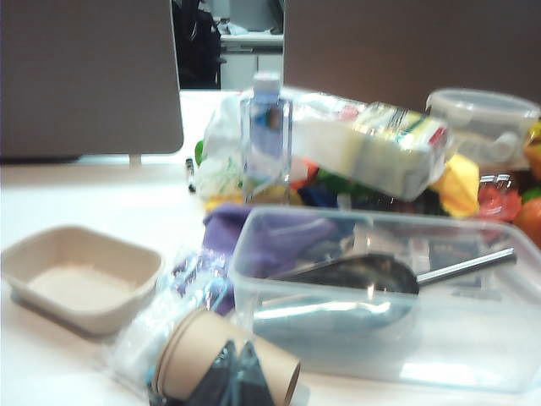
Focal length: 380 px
* **the shallow beige tray located at x=80, y=274 distance from viewpoint (millimetres):** 471
* **far object the spot at pixel x=8, y=314 vs the spot at pixel x=351, y=364:** spot at pixel x=8, y=314
* **the spot at pixel x=261, y=161 range from camera (millimetres):** 483
